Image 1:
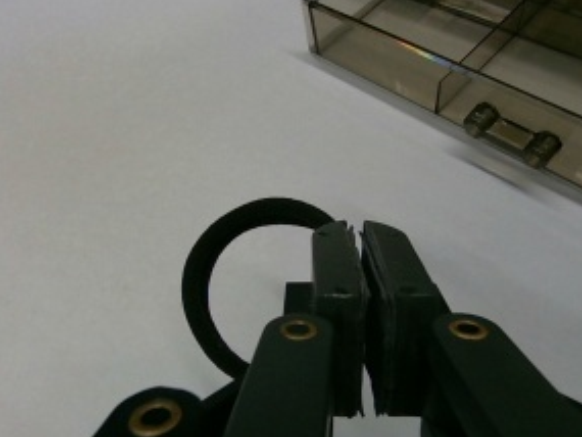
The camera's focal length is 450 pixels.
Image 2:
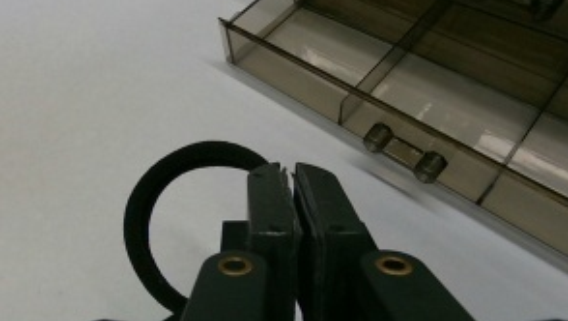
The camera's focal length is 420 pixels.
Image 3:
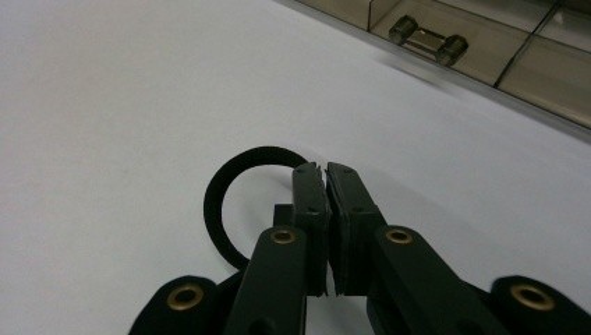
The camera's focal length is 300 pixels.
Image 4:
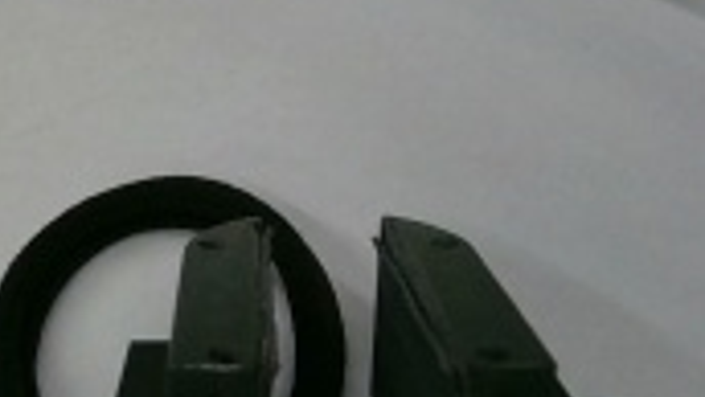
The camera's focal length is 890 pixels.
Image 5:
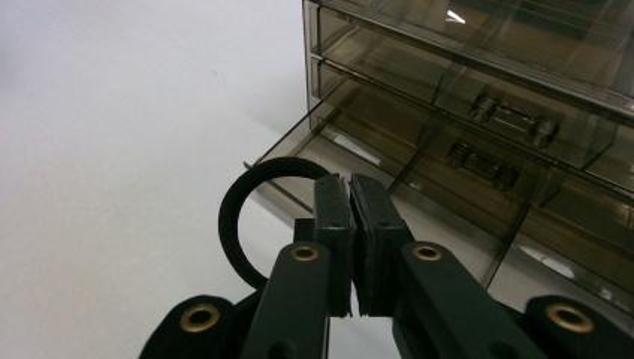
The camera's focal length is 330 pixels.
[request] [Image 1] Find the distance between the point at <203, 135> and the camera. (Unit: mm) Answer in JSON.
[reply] {"estimate_mm": 211}
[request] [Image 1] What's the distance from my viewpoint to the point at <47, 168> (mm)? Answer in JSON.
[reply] {"estimate_mm": 216}
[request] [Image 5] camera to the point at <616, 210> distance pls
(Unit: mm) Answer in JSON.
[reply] {"estimate_mm": 145}
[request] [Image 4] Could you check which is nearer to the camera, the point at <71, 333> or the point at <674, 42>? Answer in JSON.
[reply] {"estimate": "point at <71, 333>"}
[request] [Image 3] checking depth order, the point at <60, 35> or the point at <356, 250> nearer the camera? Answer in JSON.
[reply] {"estimate": "point at <356, 250>"}
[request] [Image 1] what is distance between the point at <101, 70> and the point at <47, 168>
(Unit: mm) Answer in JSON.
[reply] {"estimate_mm": 71}
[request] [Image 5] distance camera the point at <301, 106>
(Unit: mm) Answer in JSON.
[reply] {"estimate_mm": 272}
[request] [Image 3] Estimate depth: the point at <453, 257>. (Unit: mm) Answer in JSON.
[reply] {"estimate_mm": 109}
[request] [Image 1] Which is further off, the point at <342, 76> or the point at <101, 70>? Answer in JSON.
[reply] {"estimate": "point at <101, 70>"}
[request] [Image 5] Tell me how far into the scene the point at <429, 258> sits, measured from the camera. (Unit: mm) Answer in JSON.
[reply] {"estimate_mm": 68}
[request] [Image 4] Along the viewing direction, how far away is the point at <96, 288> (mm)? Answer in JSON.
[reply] {"estimate_mm": 120}
